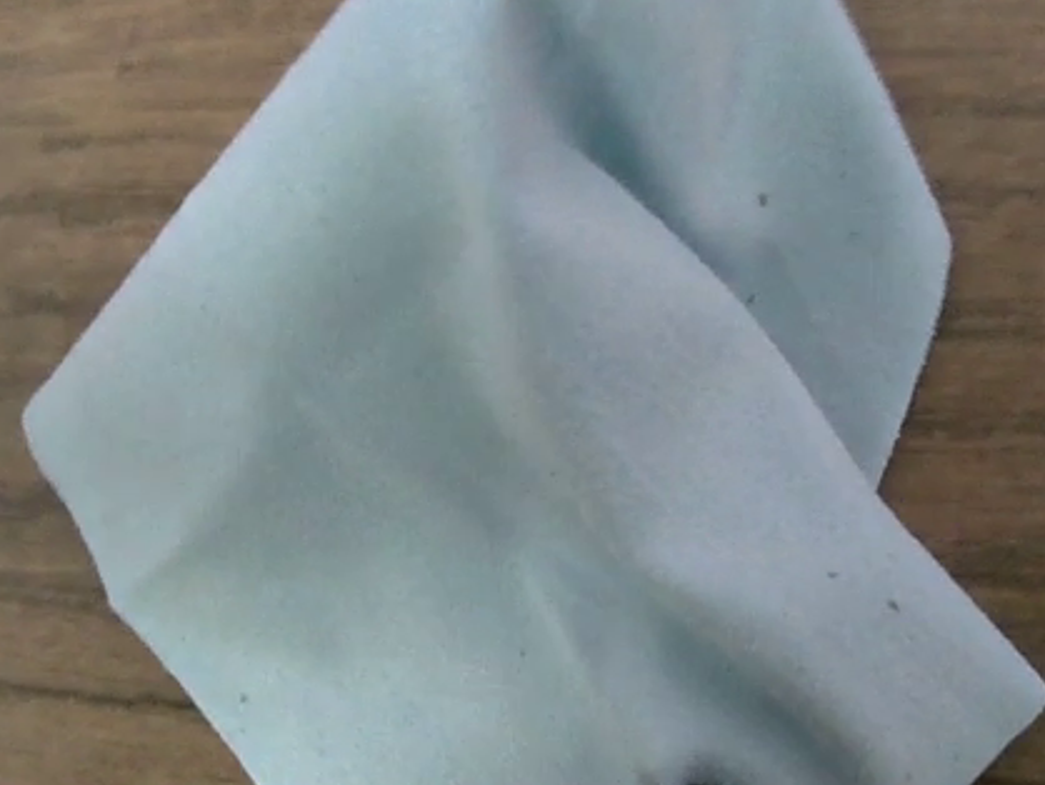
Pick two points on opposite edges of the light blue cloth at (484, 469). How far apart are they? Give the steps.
Physical span: about 9.8 cm
Endpoints: (145, 637), (945, 243)
Span in pixels = sqrt((945 - 145)^2 + (637 - 243)^2) = 892 px
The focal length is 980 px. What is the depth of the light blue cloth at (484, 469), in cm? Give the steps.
Depth = focal length * physical span / span in pixels = 980 * 9.8 / 892 = 10.8 cm
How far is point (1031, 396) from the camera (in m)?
0.10
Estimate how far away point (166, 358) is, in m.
0.11
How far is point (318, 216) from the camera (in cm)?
10.6
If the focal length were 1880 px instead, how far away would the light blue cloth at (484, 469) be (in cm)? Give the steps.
Depth = focal length * physical span / span in pixels = 1880 * 9.8 / 892 = 20.7 cm
